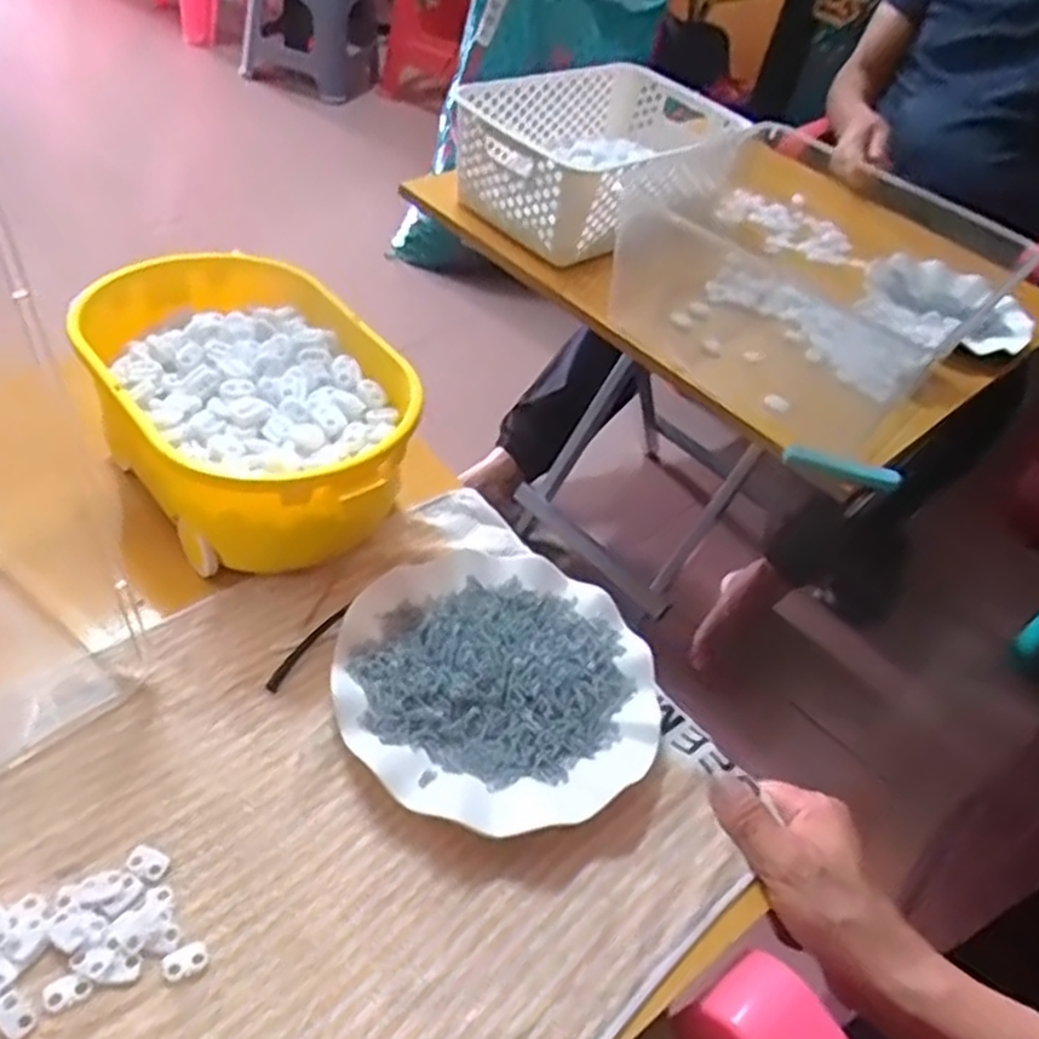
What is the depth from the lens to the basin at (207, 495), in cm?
57.3
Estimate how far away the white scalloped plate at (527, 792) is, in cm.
51.0
